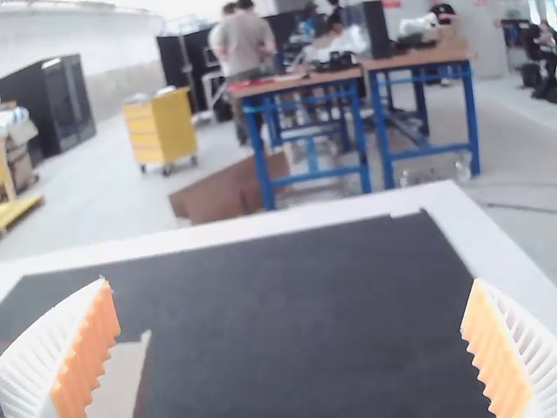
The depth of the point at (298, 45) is 4.18 meters.
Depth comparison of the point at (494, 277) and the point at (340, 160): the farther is the point at (340, 160).
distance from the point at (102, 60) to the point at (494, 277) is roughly 8.01 meters
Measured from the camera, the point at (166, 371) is 0.63 meters away.
